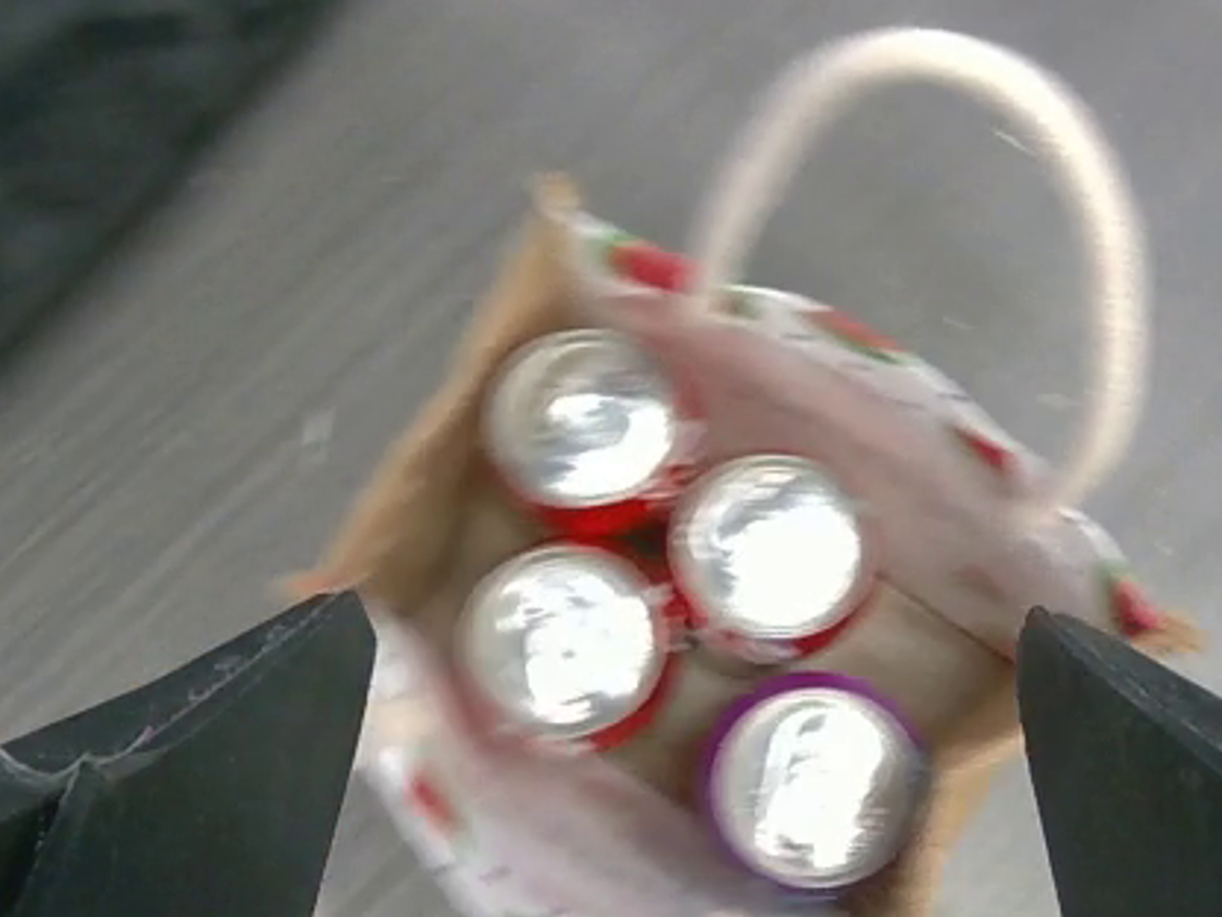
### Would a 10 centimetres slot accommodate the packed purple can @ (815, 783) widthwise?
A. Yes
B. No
A

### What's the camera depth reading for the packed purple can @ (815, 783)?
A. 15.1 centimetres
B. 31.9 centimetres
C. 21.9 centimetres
B

